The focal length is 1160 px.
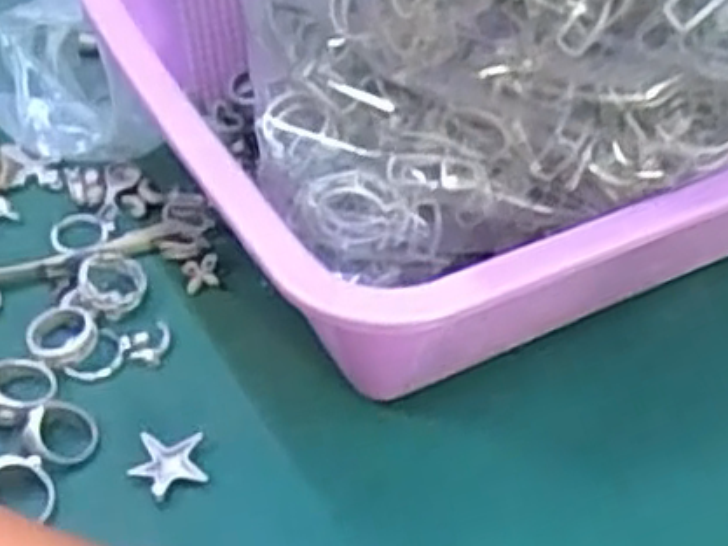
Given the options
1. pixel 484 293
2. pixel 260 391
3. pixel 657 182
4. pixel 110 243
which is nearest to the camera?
pixel 484 293

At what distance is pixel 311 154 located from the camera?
0.372 m

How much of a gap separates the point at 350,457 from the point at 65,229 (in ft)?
0.483

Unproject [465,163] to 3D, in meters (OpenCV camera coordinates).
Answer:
(0.031, -0.034, 0.358)

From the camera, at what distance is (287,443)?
14.99 inches

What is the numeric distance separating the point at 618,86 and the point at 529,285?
62 mm

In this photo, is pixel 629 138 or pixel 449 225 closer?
pixel 629 138

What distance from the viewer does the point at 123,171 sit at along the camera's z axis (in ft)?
1.510

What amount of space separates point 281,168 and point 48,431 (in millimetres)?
112

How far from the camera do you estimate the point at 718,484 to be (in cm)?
37.5

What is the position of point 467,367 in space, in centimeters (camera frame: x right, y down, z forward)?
(3.5, 3.2, 39.2)

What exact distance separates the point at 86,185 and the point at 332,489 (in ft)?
0.551

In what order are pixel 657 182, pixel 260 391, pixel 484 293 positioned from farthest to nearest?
pixel 260 391 > pixel 657 182 > pixel 484 293

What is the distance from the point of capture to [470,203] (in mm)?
369

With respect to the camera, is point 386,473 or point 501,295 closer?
point 501,295

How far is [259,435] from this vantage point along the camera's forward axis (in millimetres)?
382

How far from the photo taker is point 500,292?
323 millimetres

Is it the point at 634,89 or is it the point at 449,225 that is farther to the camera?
the point at 449,225

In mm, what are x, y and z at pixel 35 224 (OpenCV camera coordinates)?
(-124, -19, 444)

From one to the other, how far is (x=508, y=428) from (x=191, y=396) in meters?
0.107

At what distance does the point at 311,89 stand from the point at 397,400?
10.7cm

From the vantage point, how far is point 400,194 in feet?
1.171

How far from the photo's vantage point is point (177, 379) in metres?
0.397
